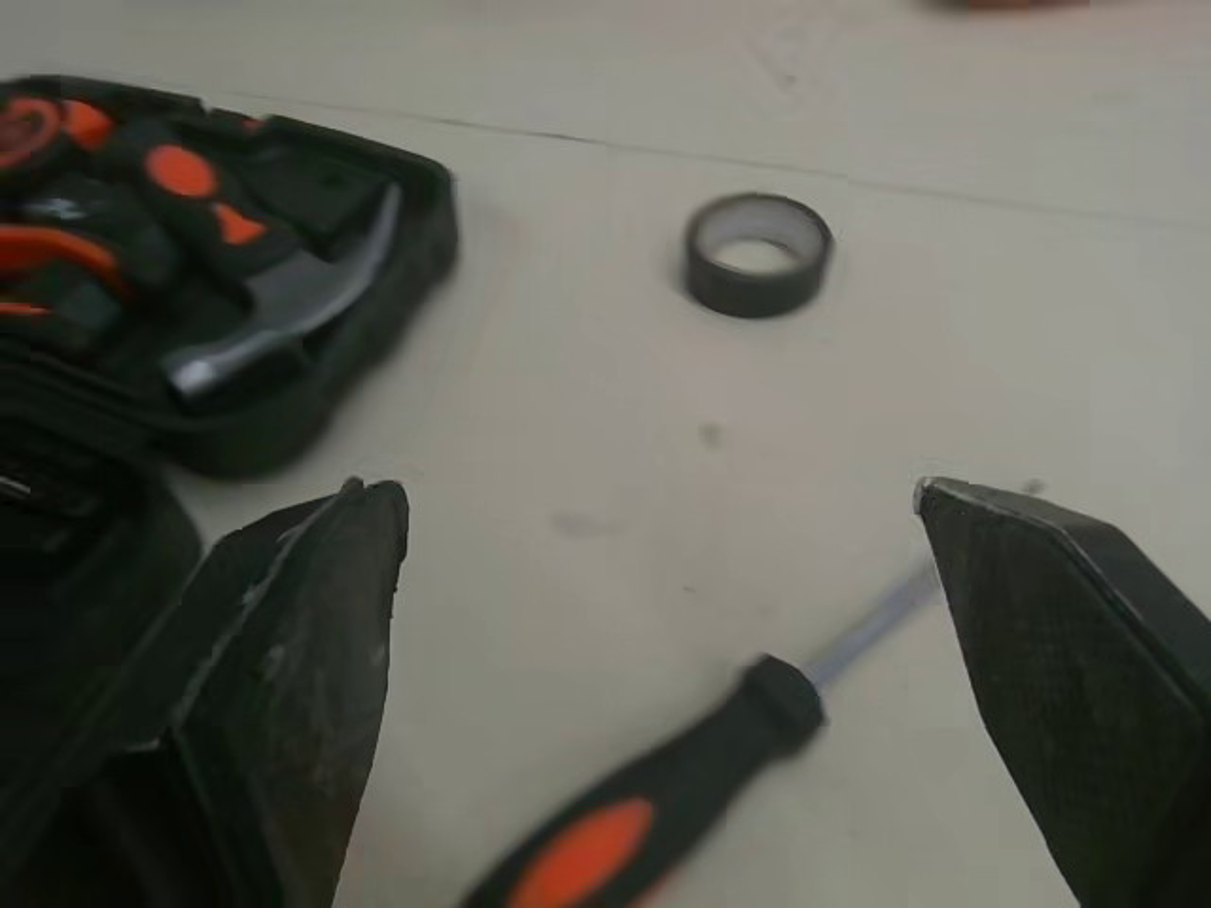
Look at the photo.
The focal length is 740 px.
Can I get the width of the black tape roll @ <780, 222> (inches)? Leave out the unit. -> 2.1
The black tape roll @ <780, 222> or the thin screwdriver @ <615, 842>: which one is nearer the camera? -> thin screwdriver
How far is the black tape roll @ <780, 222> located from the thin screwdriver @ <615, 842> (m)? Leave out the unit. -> 0.227
